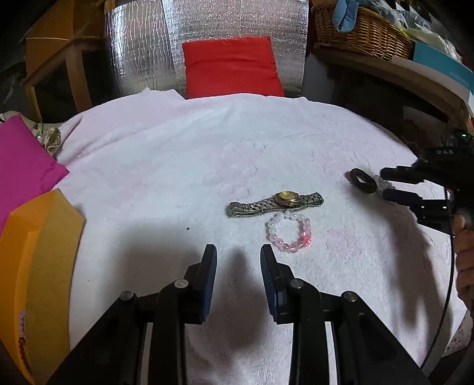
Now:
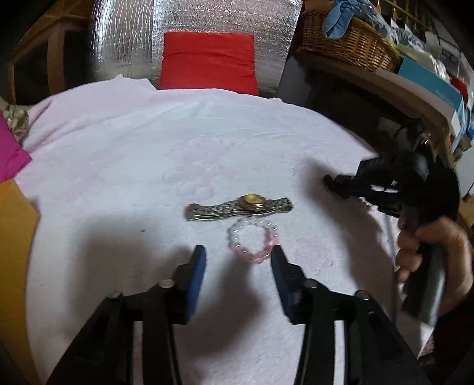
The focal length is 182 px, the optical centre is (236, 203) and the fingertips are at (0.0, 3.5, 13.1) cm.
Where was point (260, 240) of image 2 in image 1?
[295, 231]
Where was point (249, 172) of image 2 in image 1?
[282, 171]
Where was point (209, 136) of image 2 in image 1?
[242, 140]
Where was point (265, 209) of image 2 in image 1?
[298, 204]
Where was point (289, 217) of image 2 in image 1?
[320, 210]
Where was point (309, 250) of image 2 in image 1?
[339, 239]
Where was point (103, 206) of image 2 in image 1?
[149, 209]
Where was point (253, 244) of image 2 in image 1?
[288, 236]
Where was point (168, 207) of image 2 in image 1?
[210, 207]
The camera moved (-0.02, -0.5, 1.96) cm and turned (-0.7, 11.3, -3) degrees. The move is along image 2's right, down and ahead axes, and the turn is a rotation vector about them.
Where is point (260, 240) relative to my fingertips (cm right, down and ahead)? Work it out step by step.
Same point in image 1: (295, 231)
Lens distortion: too large to triangulate
Depth by eye ≈ 16.1 cm
Right of the camera = (x - centre x) × depth / focal length = (260 - 236) × 16.1 / 182 = 2.1 cm
Down from the camera = (y - centre y) × depth / focal length = (240 - 203) × 16.1 / 182 = 3.3 cm
Offset = (right, down, depth) - fingertips = (2.1, 3.3, 16.1) - (0.0, 3.5, 13.1) = (2.1, -0.2, 3.0) cm
Between the fingers? no
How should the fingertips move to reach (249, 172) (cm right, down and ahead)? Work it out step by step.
Same point in image 1: (282, 171)
Lens distortion: small
With the camera's turn undone = (282, 171) rotated by (0.7, -11.3, 3) degrees = (247, 171)
Shift in x = 247 - 249 = -2 px, too small to triangulate
Depth by eye ≈ 22.7 cm
Right of the camera = (x - centre x) × depth / focal length = (249 - 236) × 22.7 / 182 = 1.6 cm
Down from the camera = (y - centre y) × depth / focal length = (172 - 203) × 22.7 / 182 = -3.9 cm
Offset = (right, down, depth) - fingertips = (1.6, -3.9, 22.7) - (0.0, 3.5, 13.1) = (1.6, -7.4, 9.6) cm
Between the fingers? no
